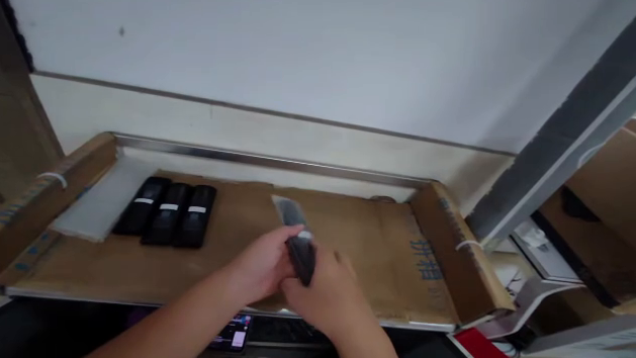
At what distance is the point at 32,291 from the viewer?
360 mm

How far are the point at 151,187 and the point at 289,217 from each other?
0.909ft

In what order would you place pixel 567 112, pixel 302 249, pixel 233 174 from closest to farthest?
1. pixel 302 249
2. pixel 567 112
3. pixel 233 174

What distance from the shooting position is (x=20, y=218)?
35.0 cm

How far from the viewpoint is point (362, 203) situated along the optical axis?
646 mm

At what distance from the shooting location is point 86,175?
1.558 feet

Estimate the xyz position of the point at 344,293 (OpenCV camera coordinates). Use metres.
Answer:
(0.026, 0.152, 0.303)

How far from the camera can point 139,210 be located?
49.0cm

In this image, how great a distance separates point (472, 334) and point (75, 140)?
3.648 ft

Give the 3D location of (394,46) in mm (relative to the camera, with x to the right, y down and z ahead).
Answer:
(108, -247, 486)

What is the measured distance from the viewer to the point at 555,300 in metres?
1.25

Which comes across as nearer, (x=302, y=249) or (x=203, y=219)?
(x=302, y=249)

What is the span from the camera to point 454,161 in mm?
633

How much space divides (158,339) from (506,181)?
53.2cm

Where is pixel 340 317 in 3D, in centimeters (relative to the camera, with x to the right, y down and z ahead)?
(2.1, 17.2, 28.5)

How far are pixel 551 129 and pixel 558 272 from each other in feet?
1.10

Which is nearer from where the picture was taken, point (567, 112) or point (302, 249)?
point (302, 249)

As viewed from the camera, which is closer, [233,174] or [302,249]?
[302,249]

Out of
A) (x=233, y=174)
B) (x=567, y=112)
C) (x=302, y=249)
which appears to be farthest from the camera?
(x=233, y=174)

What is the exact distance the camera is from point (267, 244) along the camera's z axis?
33.7cm

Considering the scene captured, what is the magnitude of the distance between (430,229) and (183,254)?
0.42 meters

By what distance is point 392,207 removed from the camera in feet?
2.13

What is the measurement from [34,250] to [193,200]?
0.23 metres
